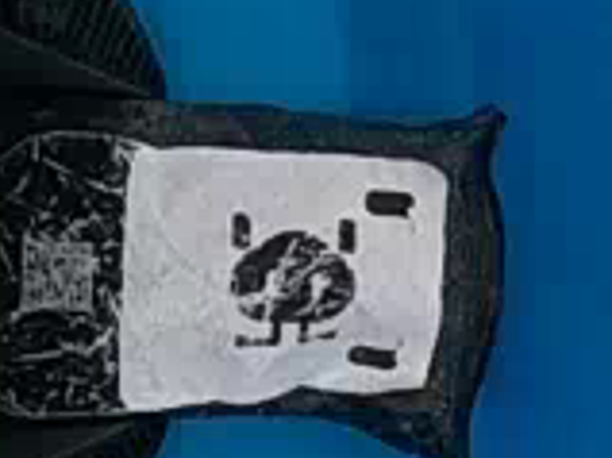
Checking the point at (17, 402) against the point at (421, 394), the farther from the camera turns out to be the point at (421, 394).
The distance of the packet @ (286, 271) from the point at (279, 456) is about 61 millimeters.
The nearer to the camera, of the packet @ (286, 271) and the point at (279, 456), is the packet @ (286, 271).
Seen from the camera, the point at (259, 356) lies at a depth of 184 millimeters.
